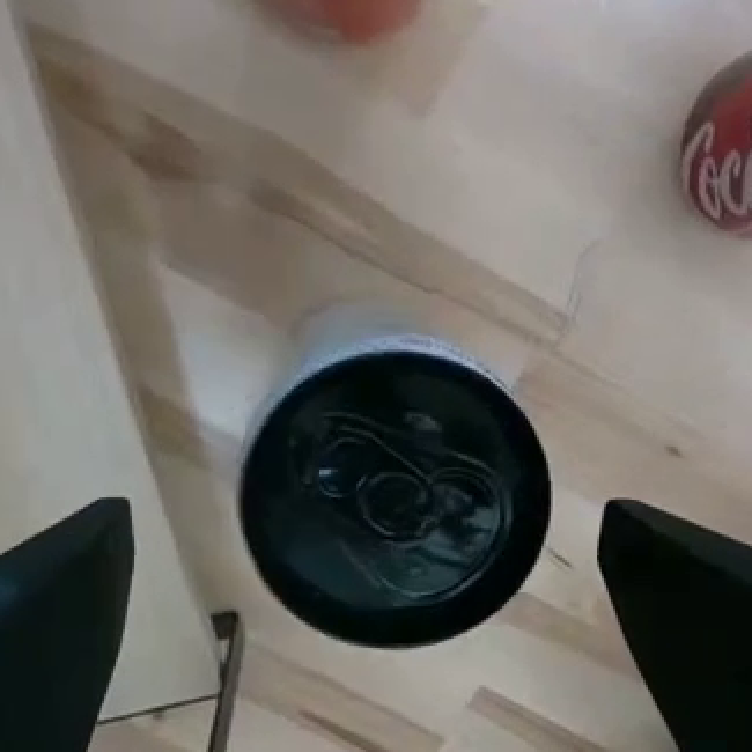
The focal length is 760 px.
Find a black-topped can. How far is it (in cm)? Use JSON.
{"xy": [394, 494], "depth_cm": 13.4}
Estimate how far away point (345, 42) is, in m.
0.259
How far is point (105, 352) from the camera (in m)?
0.237
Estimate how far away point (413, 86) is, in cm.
26.3
